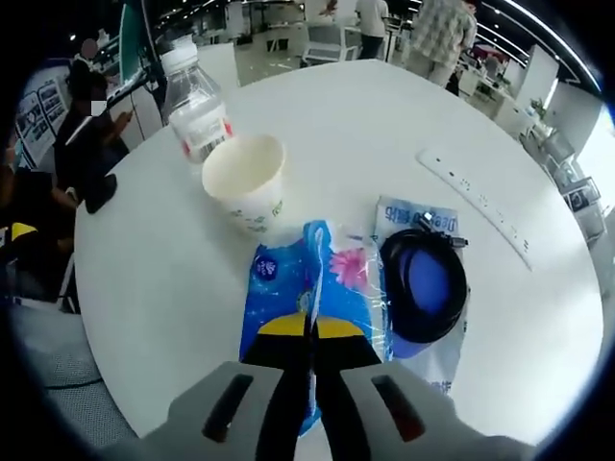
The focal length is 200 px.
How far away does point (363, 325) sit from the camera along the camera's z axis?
106 mm

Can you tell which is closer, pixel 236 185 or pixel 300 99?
pixel 236 185

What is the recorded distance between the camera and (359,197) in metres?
0.231

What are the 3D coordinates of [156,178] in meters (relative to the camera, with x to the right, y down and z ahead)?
(-0.248, -0.078, 0.251)

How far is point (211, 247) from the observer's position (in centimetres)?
19.7

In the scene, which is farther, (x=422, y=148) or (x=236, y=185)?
(x=422, y=148)

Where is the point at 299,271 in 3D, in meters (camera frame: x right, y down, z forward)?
(-0.008, 0.031, 0.139)

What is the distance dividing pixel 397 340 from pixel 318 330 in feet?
0.337

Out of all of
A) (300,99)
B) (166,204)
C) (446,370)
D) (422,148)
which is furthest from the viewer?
(300,99)

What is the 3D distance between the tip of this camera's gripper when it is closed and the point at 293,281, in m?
0.030

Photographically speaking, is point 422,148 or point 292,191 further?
point 422,148

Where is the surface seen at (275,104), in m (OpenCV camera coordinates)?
(-0.070, -0.245, 0.349)

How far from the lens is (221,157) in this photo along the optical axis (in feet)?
0.496

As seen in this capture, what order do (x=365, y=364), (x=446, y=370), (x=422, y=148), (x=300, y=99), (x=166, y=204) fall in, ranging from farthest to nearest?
(x=300, y=99)
(x=422, y=148)
(x=166, y=204)
(x=446, y=370)
(x=365, y=364)

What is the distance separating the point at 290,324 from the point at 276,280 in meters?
0.051

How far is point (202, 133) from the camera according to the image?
0.149 metres

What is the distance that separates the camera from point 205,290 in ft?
0.569

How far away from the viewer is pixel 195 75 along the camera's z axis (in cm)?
11.4

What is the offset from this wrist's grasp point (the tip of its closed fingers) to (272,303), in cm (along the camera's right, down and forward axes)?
(-3.8, -0.2, 0.6)

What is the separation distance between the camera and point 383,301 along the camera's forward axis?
12.0cm

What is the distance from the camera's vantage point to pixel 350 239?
132 millimetres

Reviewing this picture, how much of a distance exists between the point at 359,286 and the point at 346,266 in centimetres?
1.5

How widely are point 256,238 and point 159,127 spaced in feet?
5.825

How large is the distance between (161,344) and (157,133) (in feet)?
1.379

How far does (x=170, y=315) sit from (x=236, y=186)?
151 millimetres

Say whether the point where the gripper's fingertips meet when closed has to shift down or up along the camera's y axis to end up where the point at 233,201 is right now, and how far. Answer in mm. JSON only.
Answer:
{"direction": "up", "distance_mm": 73}

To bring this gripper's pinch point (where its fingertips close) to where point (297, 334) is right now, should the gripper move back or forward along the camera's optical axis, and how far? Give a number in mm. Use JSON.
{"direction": "back", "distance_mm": 44}
